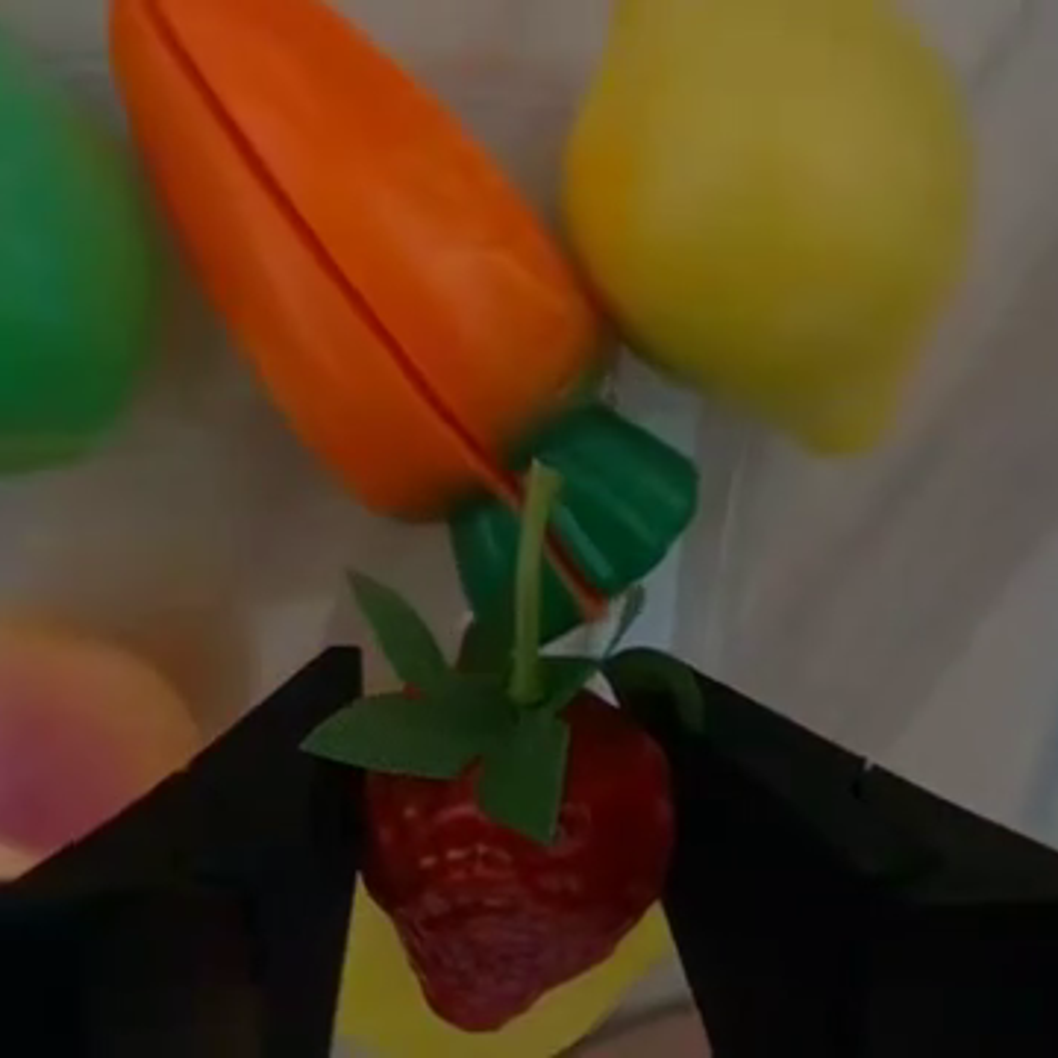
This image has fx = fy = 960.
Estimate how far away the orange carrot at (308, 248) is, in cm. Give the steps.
Actual size ≈ 3.0 cm
Edges: (219, 310), (470, 137)
Size in pixels = √((470 − 219)² + (310 − 137)²) = 305 px
Distance from the camera = focal length × actual size ÷ size in pixels = 960 × 3.0 ÷ 305 = 9.4 cm
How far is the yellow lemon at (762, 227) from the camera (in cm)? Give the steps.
Actual size ≈ 4.0 cm
Edges: (565, 227), (971, 227)
Size in pixels = 971 − 565 = 406 px
Distance from the camera = focal length × actual size ÷ size in pixels = 960 × 4.0 ÷ 406 = 9.5 cm
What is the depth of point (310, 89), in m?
0.087
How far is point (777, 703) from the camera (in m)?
0.147
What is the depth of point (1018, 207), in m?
0.128
